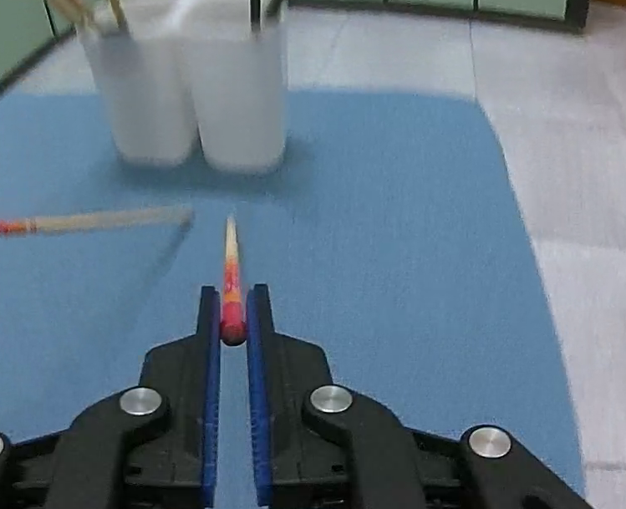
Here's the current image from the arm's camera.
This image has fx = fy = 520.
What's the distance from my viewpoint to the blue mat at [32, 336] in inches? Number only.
11.3
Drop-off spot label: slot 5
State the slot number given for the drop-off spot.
The drop-off spot is slot 5.
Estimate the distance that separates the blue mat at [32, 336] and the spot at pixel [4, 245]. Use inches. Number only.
4.0
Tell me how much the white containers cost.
I can't tell the price of the white containers from the photo.
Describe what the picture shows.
A black gripper with blue-lined jaws is around a thin stick with a red end over a blue mat, with another stick to the left and white cup-like containers holding sticks behind.
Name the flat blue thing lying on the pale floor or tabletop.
A blue mat
